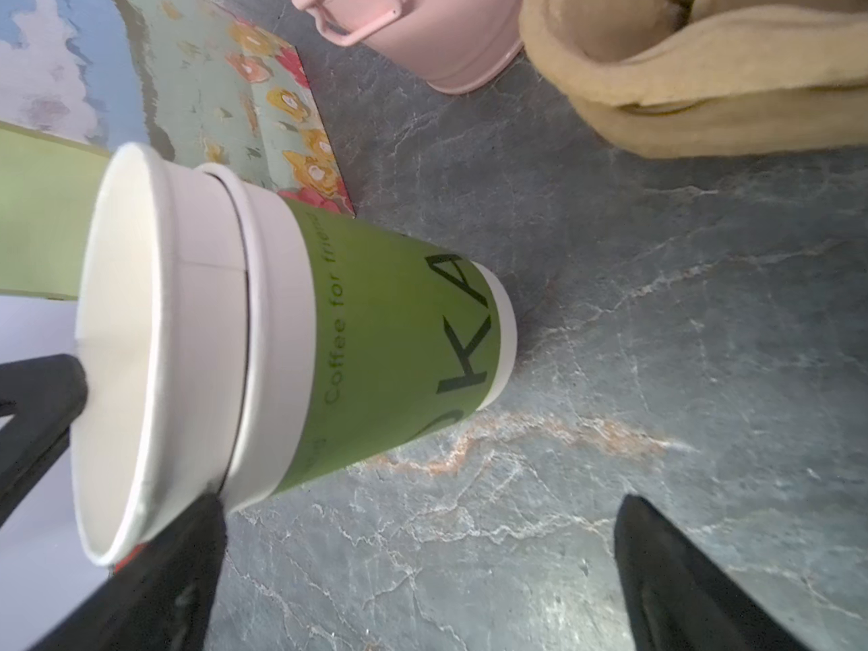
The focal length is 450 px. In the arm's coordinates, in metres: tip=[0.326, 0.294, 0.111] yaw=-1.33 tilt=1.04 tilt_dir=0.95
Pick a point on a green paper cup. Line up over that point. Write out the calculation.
Green paper cup: at (314, 338)
Spot straight below the gripper: (623, 465)
Gap right in the image ~ -0.017 m
Gap up in the image ~ 0.036 m
Image right, in the arm's axes = (cos(yaw), sin(yaw)) = (cos(-1.33), sin(-1.33)) = (0.238, -0.971)
Image up, in the arm's axes = (-sin(yaw), cos(yaw)) = (0.971, 0.238)
Move = gap right * image right + gap up * image up = -0.017 * (0.238, -0.971) + 0.036 * (0.971, 0.238) = (0.031, 0.025) m
New position = tip + move = (0.326, 0.294) + (0.031, 0.025) = (0.357, 0.319) m
Length of the move = sqrt(0.031**2 + 0.025**2) = 0.040 m
Lined up already (within 0.02 m)? 0.040 >= 0.02, so no
